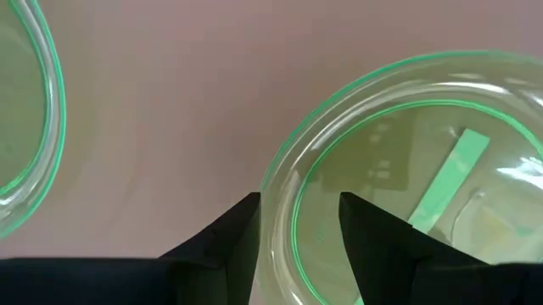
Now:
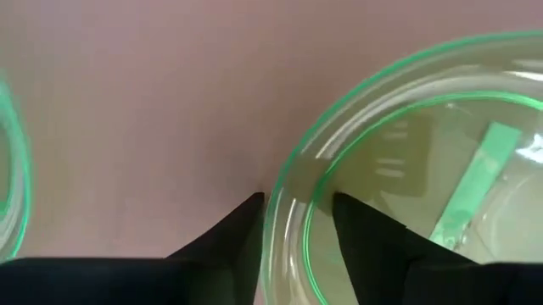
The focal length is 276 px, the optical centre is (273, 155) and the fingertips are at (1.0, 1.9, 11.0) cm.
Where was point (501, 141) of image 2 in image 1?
[472, 146]
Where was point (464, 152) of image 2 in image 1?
[440, 152]
